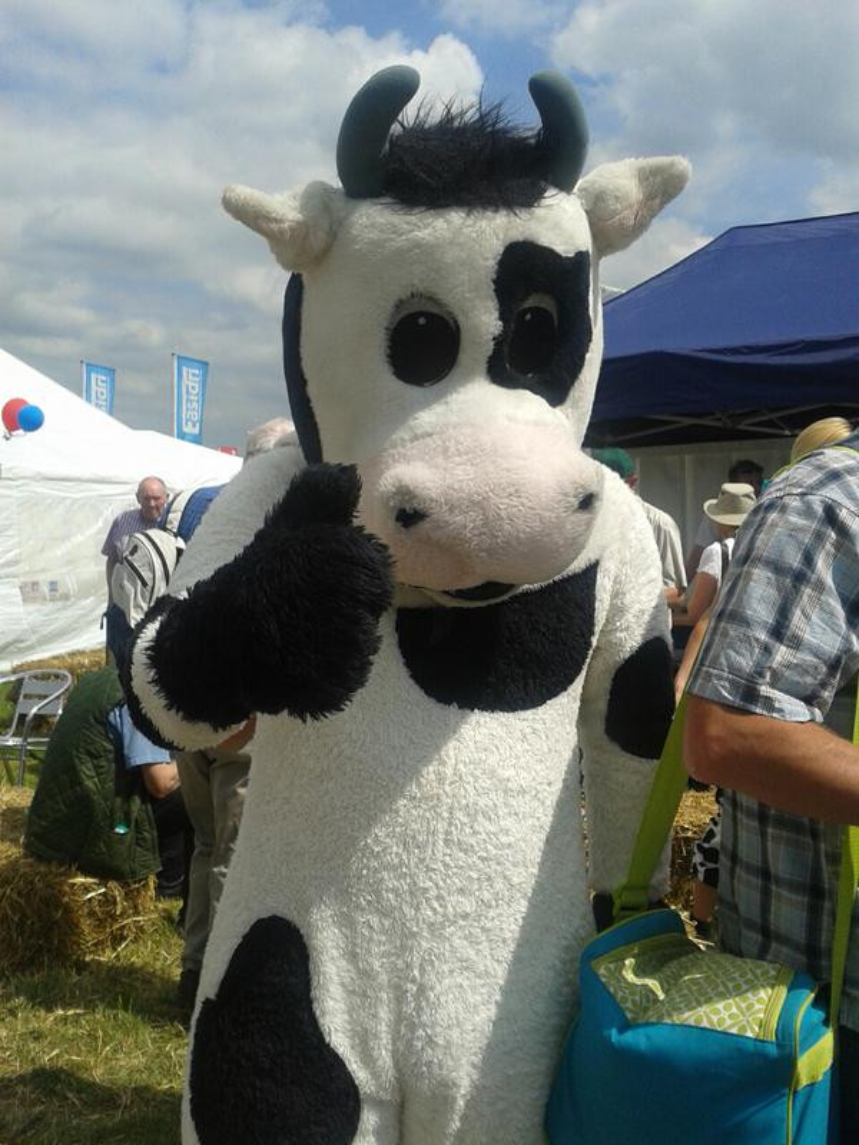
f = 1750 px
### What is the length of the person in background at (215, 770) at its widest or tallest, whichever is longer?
1.62 metres.

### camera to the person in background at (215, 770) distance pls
4.68 metres.

